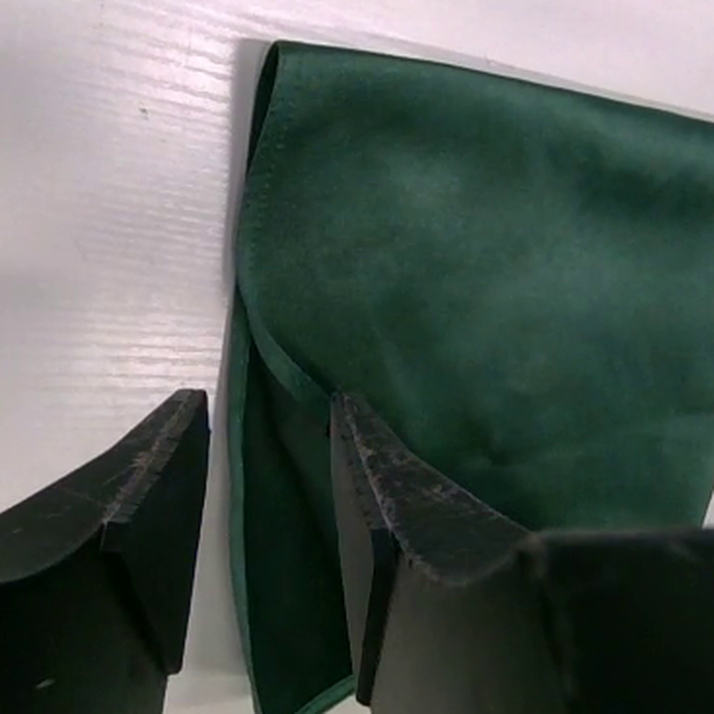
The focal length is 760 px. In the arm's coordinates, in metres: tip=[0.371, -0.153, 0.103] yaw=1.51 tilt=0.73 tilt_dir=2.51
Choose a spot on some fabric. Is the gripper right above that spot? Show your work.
Fabric: at (532, 265)
Spot straight below the gripper: (144, 297)
Gap right in the picture ~ 0.150 m
Gap up in the picture ~ -0.004 m
Picture right, in the arm's axes = (cos(yaw), sin(yaw)) = (cos(1.51), sin(1.51)) = (0.061, 0.998)
Picture up, in the arm's axes = (-sin(yaw), cos(yaw)) = (-0.998, 0.061)
Move = gap right * picture right + gap up * picture up = 0.150 * (0.061, 0.998) + (-0.004) * (-0.998, 0.061) = (0.013, 0.149) m
Target = tip + move = (0.371, -0.153) + (0.013, 0.149) = (0.384, -0.004) m
Length of the move = sqrt(0.013**2 + 0.149**2) = 0.150 m
Lined up (within 0.02 m)? 0.150 >= 0.02, so no
